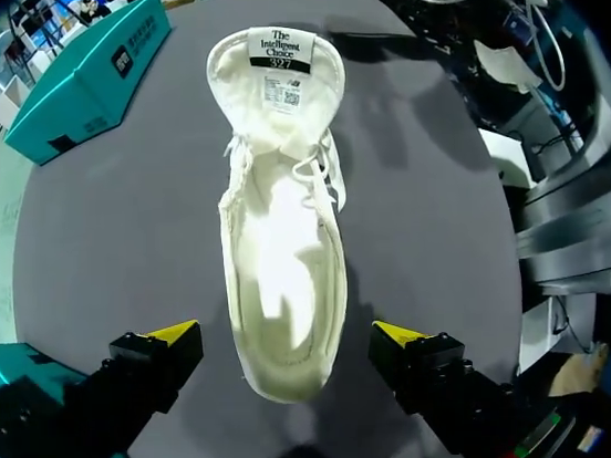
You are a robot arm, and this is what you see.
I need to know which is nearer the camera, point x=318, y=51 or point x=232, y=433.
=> point x=318, y=51
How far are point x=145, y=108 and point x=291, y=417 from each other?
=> 47.6 cm
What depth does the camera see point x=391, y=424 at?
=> 18.5 cm
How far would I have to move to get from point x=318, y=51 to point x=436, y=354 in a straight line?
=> 14.2 cm
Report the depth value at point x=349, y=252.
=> 23.5 cm
